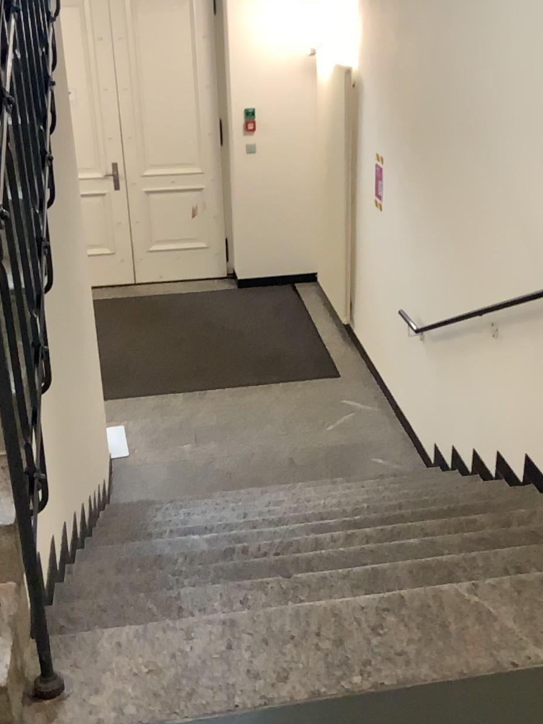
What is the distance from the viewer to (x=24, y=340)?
5.39 ft

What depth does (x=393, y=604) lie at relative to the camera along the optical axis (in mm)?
2196

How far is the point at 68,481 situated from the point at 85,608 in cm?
111

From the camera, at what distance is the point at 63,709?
1932 mm

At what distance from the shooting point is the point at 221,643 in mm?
2112

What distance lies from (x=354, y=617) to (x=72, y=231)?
2.56 metres

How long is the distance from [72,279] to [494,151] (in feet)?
6.37

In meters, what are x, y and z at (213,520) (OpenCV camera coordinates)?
(-0.23, 0.63, 3.76)

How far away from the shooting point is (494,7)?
12.9ft

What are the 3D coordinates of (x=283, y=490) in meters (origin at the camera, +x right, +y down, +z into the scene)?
(0.06, 0.60, 4.40)

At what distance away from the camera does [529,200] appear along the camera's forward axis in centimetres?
378

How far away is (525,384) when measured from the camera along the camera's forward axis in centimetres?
405

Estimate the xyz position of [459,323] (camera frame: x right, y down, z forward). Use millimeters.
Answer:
(962, -198, 4735)

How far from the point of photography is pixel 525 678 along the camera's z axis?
197 centimetres

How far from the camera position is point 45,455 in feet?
11.5
